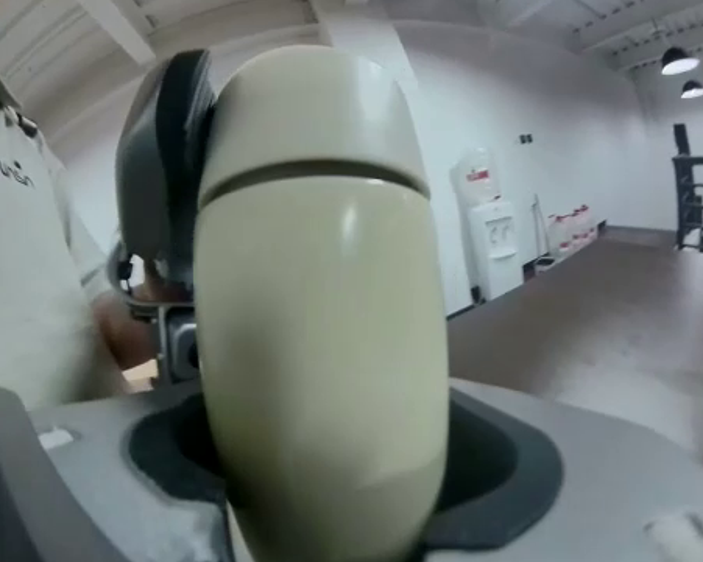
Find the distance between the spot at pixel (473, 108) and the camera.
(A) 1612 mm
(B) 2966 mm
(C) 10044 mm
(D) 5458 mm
A
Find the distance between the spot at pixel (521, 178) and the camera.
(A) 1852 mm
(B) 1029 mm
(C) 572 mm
A
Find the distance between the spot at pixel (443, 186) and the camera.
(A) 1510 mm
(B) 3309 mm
A
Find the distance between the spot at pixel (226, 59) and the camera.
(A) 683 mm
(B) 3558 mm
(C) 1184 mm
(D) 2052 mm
C
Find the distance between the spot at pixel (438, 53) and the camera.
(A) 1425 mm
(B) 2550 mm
A
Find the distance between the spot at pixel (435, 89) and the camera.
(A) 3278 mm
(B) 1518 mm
B
